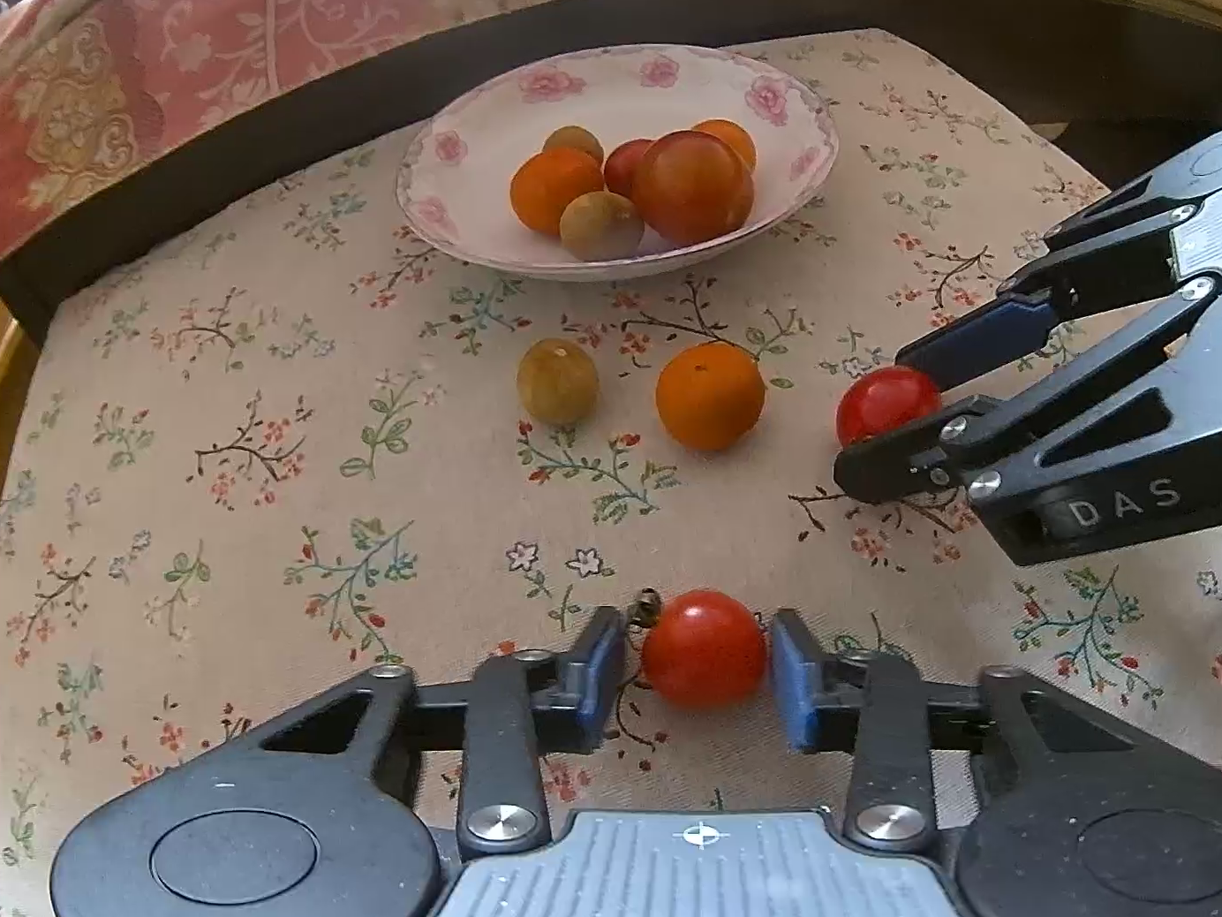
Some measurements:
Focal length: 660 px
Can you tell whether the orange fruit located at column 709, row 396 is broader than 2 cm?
Yes.
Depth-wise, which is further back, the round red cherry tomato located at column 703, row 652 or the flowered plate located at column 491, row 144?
The flowered plate.
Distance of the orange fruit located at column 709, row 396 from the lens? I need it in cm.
Around 18.3 cm.
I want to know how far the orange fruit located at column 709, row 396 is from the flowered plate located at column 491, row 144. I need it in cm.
Around 18.8 cm.
